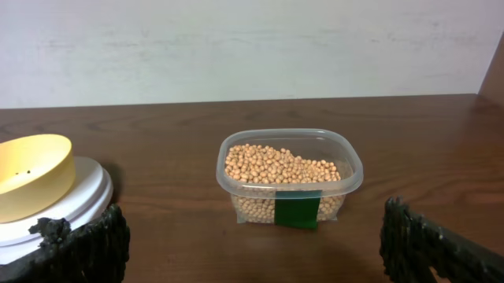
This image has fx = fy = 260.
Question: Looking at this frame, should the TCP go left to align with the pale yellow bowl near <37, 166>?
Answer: Yes.

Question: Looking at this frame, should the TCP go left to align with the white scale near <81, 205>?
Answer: Yes.

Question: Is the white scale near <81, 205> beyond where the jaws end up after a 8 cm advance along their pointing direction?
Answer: Yes.

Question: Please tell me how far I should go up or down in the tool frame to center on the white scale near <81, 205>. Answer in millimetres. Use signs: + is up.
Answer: -113

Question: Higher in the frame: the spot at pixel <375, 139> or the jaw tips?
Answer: The spot at pixel <375, 139>.

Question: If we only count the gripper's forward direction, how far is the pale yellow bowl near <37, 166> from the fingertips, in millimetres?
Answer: 205

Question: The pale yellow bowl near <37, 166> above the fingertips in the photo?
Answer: Yes.

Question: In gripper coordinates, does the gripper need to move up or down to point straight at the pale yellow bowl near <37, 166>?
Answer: down

